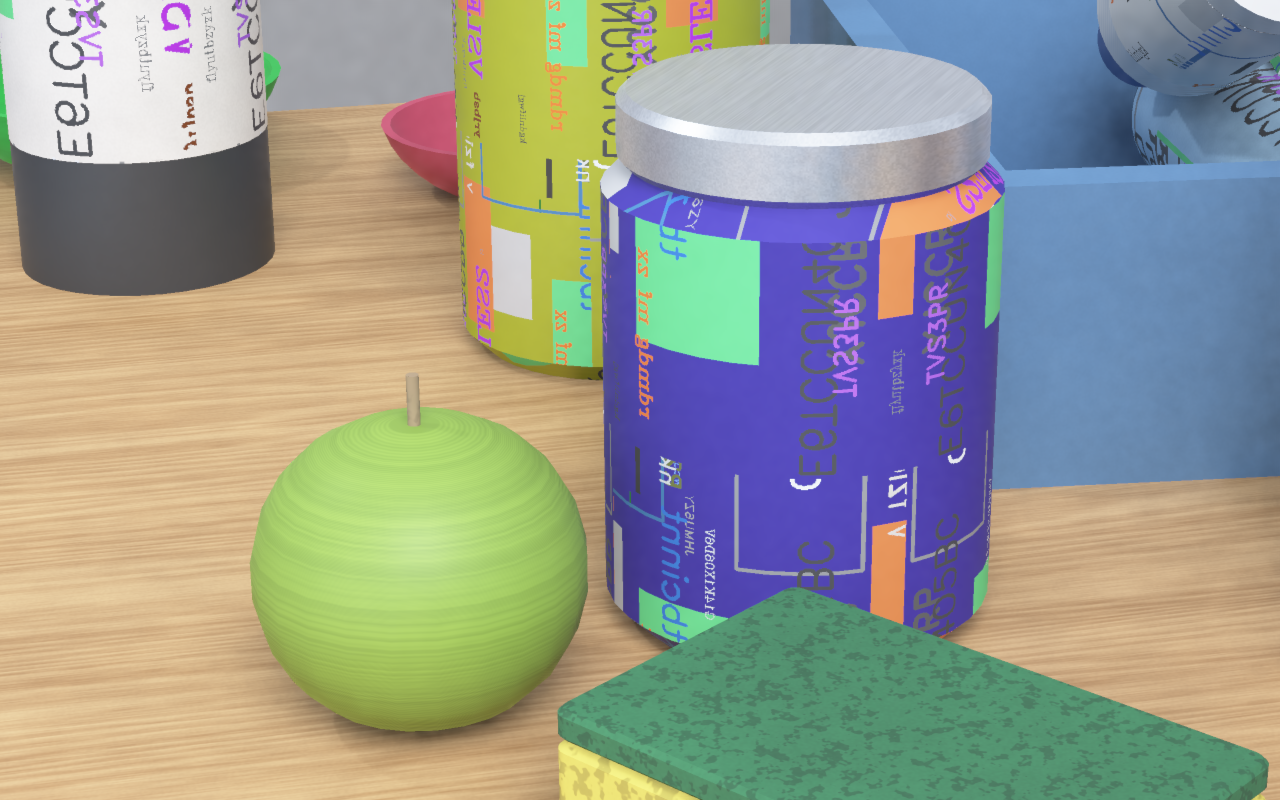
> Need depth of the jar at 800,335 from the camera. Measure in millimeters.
499 millimetres
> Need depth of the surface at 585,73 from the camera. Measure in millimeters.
655 millimetres
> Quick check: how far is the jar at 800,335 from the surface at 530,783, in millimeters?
99 millimetres
